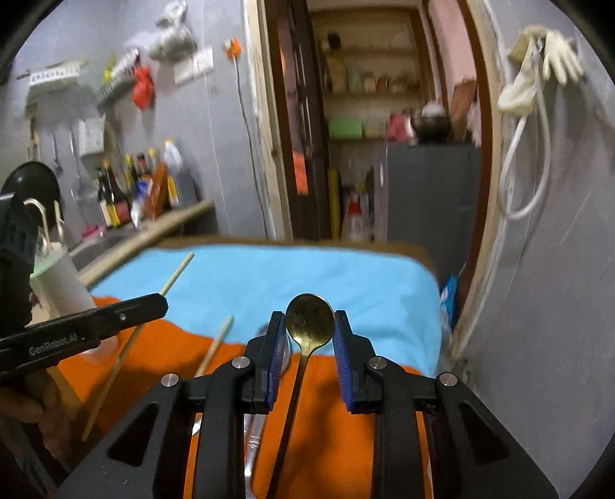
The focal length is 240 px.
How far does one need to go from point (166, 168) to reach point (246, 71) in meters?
0.402

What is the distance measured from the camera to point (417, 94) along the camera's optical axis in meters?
1.384

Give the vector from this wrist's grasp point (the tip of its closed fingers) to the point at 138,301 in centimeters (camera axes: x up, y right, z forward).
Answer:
(0.5, -11.9, 0.6)

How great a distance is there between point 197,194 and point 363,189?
1217mm

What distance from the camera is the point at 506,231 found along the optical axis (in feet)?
1.730

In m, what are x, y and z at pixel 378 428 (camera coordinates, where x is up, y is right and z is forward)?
(-0.049, 0.021, 0.052)

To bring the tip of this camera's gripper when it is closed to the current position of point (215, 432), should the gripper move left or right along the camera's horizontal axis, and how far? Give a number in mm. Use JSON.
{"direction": "left", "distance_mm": 25}

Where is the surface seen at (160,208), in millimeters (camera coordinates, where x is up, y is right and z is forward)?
(163, -490, 679)

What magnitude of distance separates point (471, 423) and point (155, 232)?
69.9cm

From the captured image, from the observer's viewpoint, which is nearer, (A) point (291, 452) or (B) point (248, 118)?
(A) point (291, 452)

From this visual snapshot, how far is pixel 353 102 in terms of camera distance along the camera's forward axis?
61.80 inches

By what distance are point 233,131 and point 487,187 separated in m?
0.822

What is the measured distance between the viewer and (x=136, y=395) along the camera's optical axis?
14.8 cm

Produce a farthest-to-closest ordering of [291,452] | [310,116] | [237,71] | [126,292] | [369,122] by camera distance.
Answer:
[369,122], [310,116], [237,71], [126,292], [291,452]

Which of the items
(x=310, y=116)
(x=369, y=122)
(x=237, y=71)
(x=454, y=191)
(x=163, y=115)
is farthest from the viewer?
(x=369, y=122)

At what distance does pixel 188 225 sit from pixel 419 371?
2.978ft

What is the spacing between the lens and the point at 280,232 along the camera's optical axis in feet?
2.559

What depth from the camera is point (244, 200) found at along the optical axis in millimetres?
745

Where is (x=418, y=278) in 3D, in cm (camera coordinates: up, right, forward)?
(-2.6, 13.3, 25.4)

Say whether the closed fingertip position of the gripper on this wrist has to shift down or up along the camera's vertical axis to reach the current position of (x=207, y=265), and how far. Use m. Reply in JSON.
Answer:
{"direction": "up", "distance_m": 0.025}

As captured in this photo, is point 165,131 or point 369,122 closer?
point 165,131

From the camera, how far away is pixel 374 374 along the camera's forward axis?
0.074 meters

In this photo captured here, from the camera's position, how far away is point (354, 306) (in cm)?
23.0

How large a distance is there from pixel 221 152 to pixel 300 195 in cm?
85.7

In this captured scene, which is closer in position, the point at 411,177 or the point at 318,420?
the point at 318,420

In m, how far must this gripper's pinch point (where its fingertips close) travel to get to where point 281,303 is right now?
0.122

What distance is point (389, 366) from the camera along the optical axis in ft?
0.250
